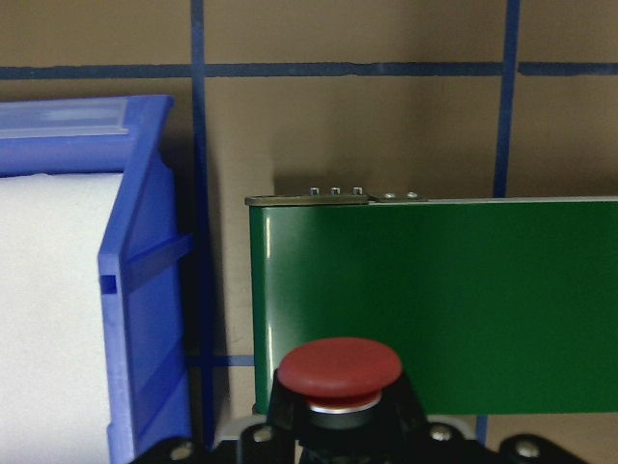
- Which side of the image would the blue bin at pixel (89, 134) move toward on its way to the red button, the left or the right?
[A] right [B] left
- A
- In this gripper camera view, is the red button too wide to fit between fingers that open to 0.02 metres?
[A] No [B] Yes
- B
- To head to the blue bin at pixel (89, 134), should the red button move down or up in the image?
[A] up [B] down
- A
- Thinking about the blue bin at pixel (89, 134), would the red button need to go farther away from the camera or closer to the camera to end up in the same spot?
[A] closer [B] farther
- B
